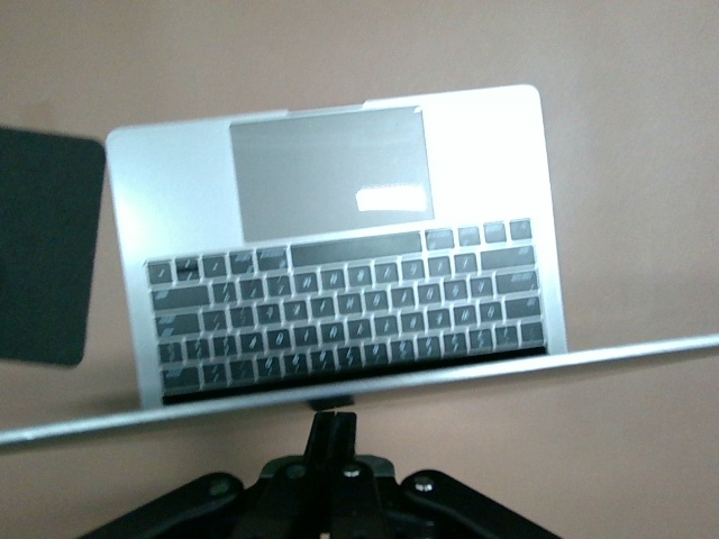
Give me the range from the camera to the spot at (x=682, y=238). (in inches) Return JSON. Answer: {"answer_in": 12.6}
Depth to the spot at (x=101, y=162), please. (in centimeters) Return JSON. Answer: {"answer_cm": 30.2}
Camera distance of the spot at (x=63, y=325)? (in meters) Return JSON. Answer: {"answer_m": 0.303}
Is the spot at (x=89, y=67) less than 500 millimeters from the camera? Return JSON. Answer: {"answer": true}
